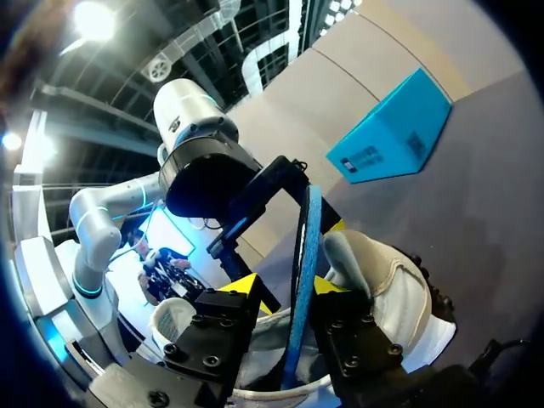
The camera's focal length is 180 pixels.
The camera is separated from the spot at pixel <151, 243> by 1552 mm.
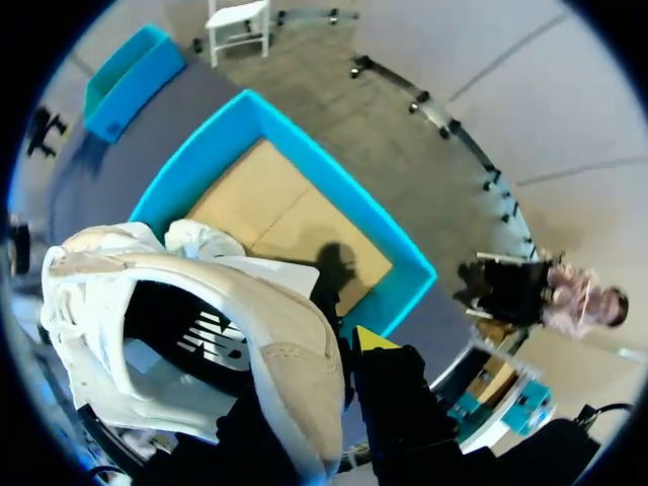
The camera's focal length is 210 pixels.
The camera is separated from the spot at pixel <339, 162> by 1182 mm.
